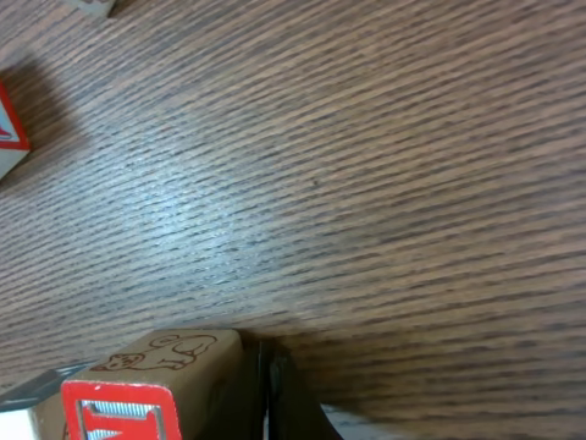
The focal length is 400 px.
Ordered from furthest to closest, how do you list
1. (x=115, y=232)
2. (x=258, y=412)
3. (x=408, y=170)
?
(x=115, y=232) > (x=408, y=170) > (x=258, y=412)

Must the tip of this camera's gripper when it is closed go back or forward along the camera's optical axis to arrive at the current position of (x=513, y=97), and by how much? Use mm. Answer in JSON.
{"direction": "back", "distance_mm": 18}

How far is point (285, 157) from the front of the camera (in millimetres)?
92

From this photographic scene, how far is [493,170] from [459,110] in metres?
0.013

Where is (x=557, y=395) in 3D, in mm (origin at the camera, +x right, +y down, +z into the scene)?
(51, 34, 80)

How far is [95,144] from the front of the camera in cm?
10.9

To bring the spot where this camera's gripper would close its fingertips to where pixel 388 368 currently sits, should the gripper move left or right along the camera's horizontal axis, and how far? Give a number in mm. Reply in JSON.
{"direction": "right", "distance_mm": 28}

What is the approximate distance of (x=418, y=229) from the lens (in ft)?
0.278

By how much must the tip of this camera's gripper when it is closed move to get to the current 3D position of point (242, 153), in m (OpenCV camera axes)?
(-0.006, -0.051, 0.000)

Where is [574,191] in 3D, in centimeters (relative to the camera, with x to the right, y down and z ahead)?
(5.2, -0.5, 7.6)

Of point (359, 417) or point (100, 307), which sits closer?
point (359, 417)

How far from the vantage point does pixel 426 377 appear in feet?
0.286

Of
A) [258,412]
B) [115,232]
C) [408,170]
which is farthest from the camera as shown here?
[115,232]

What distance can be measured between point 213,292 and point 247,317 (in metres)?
0.011

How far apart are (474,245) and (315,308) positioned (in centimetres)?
3.7

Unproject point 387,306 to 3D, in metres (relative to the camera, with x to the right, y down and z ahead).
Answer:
(0.021, 0.019, 0.088)

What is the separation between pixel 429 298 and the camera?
85mm

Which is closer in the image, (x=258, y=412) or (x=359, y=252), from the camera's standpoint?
(x=258, y=412)

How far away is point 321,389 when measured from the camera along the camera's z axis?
0.312 ft

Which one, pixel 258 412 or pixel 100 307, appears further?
pixel 100 307

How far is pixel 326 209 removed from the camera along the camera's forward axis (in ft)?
0.296

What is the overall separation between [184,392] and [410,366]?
0.159ft

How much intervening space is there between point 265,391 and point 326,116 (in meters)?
0.060

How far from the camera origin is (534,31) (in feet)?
0.246

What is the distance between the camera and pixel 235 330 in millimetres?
101

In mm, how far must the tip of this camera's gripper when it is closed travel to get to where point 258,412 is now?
31

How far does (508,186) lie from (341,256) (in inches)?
1.41
